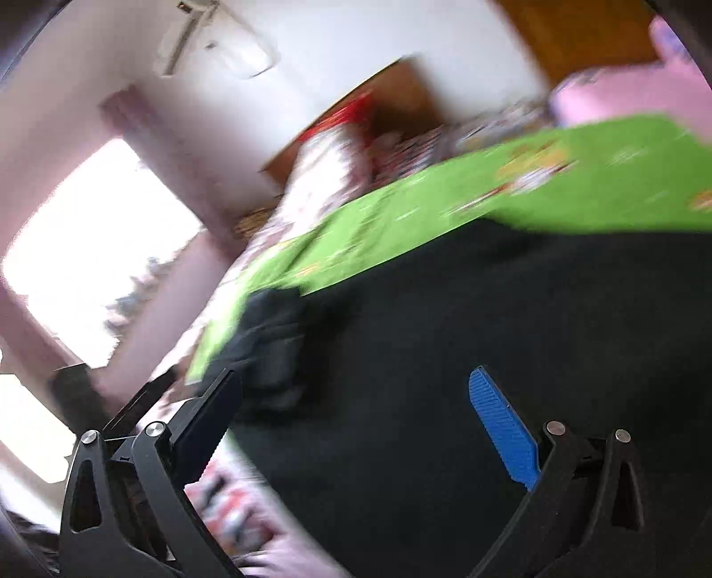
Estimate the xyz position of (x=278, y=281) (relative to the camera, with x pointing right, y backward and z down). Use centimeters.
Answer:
(-16.3, -55.7, -3.0)

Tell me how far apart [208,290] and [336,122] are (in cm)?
169.5

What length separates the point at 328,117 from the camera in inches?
58.63

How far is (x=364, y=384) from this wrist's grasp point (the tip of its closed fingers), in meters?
0.096

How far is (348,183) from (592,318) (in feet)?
3.830

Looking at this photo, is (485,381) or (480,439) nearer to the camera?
(485,381)

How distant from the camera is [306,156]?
146.6 cm

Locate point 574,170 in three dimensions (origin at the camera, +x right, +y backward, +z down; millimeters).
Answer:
(249, -215, -143)

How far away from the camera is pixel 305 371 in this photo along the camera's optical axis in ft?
0.898

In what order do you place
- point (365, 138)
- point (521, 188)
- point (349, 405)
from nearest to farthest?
point (349, 405) < point (521, 188) < point (365, 138)

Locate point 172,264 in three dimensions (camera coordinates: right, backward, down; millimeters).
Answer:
(-1578, -1968, -268)

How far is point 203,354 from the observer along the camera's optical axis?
23.94 inches

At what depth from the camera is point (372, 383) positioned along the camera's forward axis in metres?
0.214

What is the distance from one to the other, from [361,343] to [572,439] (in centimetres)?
20.9

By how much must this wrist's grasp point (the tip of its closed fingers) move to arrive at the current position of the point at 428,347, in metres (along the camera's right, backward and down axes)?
(0.052, -0.070, 0.003)

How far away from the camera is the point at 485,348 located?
16.7 cm

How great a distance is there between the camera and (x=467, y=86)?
1052mm

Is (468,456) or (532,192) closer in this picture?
(468,456)

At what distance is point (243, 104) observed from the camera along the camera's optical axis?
1.583 meters

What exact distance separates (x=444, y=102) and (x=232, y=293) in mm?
1429

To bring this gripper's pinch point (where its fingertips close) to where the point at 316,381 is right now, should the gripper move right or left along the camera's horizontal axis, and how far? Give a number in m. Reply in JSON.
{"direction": "left", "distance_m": 0.040}

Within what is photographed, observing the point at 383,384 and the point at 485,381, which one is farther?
the point at 383,384

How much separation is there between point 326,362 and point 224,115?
2338 mm

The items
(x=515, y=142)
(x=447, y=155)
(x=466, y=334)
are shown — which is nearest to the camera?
(x=466, y=334)

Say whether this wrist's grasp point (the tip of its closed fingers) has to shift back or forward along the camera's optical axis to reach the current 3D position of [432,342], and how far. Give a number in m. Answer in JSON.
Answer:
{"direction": "forward", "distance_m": 0.071}

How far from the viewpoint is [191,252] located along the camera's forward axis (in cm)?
208.8

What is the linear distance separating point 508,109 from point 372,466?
1.440 metres
